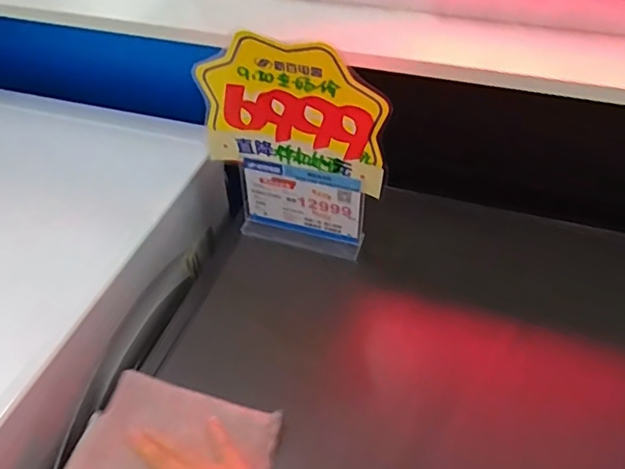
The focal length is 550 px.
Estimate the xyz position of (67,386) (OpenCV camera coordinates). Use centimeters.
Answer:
(-24.4, 15.1, 54.5)

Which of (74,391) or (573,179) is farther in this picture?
(573,179)

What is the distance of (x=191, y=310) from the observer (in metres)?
0.600

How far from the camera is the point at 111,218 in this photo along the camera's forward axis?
4.127 feet

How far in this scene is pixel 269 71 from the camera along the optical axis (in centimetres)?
52.4

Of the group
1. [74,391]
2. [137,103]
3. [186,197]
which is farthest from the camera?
[137,103]

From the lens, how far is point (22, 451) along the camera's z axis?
49.9 cm

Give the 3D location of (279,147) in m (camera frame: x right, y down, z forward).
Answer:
(-0.036, -0.095, 0.597)

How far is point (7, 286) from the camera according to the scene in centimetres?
118.2

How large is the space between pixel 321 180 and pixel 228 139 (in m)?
0.115

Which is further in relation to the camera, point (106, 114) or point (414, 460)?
point (106, 114)

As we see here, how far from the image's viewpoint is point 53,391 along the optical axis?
522mm

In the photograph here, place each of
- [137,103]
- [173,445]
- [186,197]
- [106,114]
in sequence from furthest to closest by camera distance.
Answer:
1. [137,103]
2. [106,114]
3. [186,197]
4. [173,445]

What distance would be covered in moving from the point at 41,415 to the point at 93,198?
0.780 metres

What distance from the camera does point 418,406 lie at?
0.514 m

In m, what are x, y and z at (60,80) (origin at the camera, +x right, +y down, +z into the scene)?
(-0.581, -0.355, 1.263)

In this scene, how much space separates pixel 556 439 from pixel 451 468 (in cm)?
11.4

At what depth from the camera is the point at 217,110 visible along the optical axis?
59.2cm

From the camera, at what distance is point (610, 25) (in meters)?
0.611

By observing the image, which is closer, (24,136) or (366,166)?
(366,166)

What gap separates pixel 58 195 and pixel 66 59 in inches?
12.12

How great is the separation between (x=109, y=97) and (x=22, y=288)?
1.686 feet

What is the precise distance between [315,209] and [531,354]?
0.921ft
